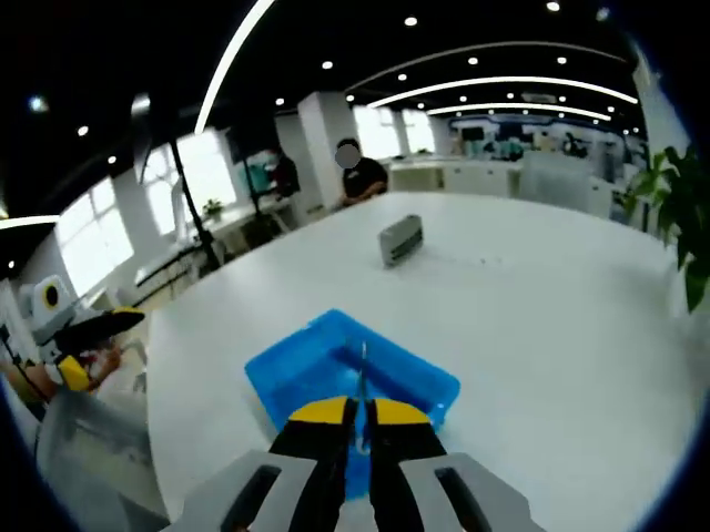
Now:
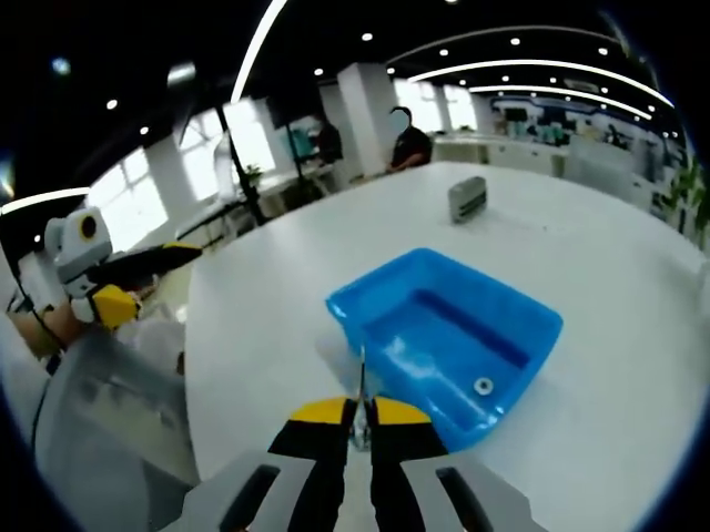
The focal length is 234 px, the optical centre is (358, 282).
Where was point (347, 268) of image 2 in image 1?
[281, 322]
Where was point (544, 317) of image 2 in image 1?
[440, 381]
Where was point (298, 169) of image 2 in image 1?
[256, 204]
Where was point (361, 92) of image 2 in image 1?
[320, 121]
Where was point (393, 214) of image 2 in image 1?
[331, 259]
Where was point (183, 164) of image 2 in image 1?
[147, 196]
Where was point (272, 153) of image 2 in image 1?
[233, 186]
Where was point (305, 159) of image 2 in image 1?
[262, 194]
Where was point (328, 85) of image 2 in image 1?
[289, 115]
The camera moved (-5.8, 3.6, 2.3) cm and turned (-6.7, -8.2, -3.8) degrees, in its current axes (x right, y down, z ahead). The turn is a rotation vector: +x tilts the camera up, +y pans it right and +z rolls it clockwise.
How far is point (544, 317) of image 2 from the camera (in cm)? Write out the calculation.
Same point in image 1: (440, 381)
Lens distortion: too large to triangulate
Estimated depth ~ 13.6 cm
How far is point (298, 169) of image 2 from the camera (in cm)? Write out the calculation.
Same point in image 1: (256, 204)
Lens distortion: too large to triangulate
Estimated depth ~ 166.9 cm
